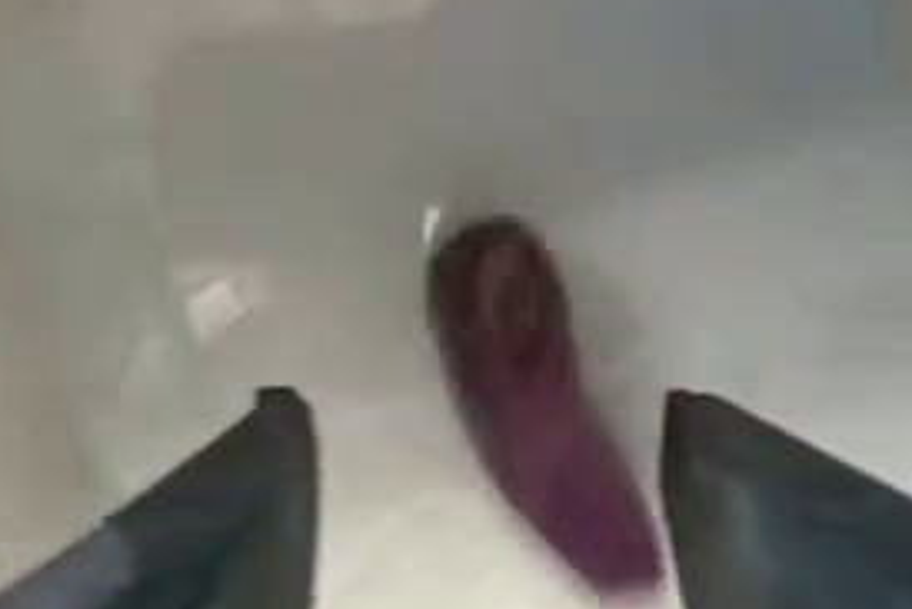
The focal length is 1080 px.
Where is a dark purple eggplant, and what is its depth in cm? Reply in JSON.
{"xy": [527, 430], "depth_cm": 16.3}
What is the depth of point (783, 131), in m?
0.151
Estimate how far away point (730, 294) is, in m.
0.158
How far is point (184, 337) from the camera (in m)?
0.171
